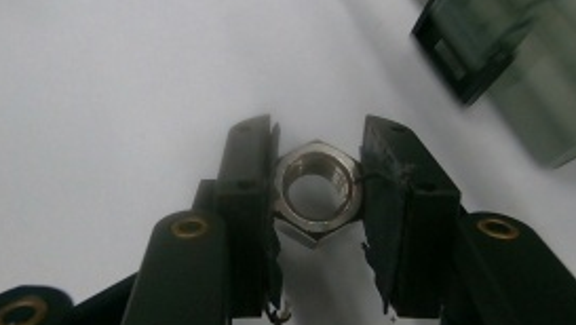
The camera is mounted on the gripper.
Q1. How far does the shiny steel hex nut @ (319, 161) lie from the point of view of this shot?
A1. about 3.7 inches

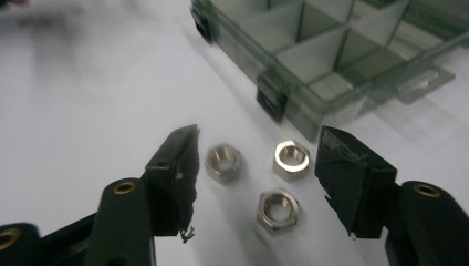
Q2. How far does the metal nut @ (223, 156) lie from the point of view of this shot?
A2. about 6.0 inches

